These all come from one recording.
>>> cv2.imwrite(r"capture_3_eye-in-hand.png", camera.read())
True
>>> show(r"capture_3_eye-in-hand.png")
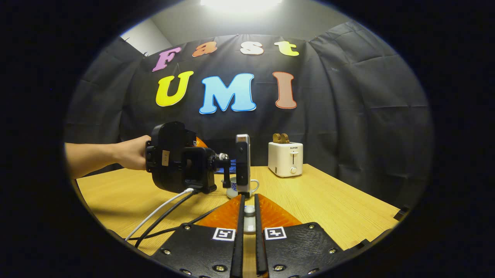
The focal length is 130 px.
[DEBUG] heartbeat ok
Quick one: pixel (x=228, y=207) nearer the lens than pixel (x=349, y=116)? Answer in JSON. {"result": true}
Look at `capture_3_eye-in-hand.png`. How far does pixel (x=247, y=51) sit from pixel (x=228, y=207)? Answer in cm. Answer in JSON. {"result_cm": 105.9}
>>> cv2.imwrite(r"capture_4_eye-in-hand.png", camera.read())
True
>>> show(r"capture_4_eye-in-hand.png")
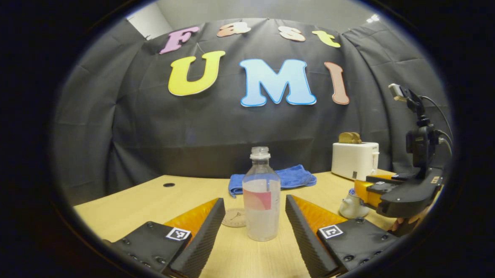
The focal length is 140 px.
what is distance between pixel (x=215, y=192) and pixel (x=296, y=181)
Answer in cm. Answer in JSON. {"result_cm": 32.4}
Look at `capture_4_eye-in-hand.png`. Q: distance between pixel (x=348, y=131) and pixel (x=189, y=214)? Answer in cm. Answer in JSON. {"result_cm": 82.7}
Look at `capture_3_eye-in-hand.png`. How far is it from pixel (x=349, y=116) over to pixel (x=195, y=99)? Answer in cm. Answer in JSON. {"result_cm": 97.1}
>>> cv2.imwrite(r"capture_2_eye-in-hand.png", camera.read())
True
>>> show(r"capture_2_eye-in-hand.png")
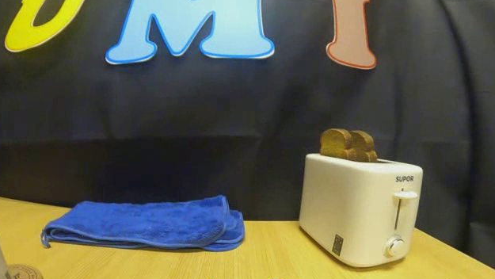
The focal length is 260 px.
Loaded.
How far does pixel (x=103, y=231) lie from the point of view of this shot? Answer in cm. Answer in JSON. {"result_cm": 34.0}
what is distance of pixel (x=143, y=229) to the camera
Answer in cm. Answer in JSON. {"result_cm": 36.1}
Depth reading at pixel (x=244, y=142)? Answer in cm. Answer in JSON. {"result_cm": 50.7}
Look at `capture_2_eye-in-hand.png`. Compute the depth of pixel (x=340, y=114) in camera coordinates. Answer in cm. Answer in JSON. {"result_cm": 53.6}
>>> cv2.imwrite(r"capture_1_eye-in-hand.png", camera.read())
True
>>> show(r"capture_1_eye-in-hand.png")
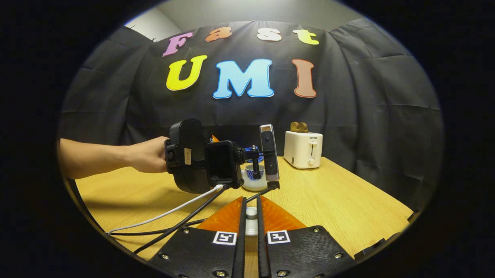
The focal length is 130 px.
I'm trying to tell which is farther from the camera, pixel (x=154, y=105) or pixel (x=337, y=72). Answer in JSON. {"result": "pixel (x=154, y=105)"}
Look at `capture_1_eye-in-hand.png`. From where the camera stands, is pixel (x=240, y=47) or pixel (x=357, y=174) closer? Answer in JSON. {"result": "pixel (x=357, y=174)"}
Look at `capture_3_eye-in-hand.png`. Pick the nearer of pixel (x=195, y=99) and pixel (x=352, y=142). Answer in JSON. {"result": "pixel (x=352, y=142)"}
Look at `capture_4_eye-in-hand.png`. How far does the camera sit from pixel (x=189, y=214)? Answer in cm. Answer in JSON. {"result_cm": 9.7}
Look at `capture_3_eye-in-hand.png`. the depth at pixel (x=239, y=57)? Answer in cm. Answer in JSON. {"result_cm": 71.1}
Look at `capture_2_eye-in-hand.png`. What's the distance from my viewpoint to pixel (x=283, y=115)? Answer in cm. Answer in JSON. {"result_cm": 51.6}
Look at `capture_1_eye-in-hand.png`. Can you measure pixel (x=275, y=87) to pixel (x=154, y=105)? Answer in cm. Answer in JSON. {"result_cm": 82.8}
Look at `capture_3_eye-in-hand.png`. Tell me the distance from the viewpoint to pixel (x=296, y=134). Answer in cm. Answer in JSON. {"result_cm": 74.9}
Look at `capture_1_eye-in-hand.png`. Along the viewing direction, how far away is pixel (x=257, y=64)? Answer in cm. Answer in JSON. {"result_cm": 67.6}
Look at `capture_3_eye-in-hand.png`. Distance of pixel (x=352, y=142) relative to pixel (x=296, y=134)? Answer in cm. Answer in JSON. {"result_cm": 37.4}
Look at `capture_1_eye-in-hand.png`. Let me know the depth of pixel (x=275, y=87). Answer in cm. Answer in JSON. {"result_cm": 68.6}
